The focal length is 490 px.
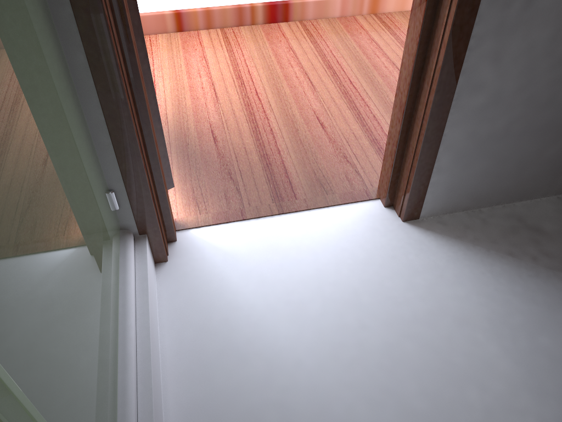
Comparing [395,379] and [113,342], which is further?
[395,379]

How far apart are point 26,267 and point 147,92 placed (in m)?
0.76

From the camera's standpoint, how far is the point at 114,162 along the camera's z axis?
3.86 feet

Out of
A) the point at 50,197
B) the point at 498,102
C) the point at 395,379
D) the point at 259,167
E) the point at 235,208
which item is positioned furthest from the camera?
the point at 259,167

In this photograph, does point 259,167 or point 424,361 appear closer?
point 424,361

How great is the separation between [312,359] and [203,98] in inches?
51.0

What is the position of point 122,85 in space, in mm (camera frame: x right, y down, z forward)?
(-341, -268, 1045)

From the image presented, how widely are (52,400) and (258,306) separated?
0.76 meters

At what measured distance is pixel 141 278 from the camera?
49.2 inches

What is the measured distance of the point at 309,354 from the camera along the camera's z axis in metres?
1.24

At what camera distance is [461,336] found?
1.27 metres

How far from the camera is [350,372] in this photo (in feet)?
3.94

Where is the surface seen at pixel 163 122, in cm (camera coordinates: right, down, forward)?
(-48, -36, 197)

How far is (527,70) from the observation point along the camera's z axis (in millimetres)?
1264

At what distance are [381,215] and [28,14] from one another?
3.77 feet

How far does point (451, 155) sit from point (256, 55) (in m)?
1.29

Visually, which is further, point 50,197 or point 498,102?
point 498,102

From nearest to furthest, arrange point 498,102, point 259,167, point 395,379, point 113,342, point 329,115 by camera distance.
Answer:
point 113,342, point 395,379, point 498,102, point 259,167, point 329,115

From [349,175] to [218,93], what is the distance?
2.48ft

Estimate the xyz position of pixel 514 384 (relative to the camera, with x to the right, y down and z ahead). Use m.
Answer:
(0.57, 0.42, 1.18)

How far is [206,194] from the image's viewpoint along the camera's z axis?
1.66m

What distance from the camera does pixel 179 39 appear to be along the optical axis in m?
2.51

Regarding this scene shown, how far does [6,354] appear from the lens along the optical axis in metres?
0.50
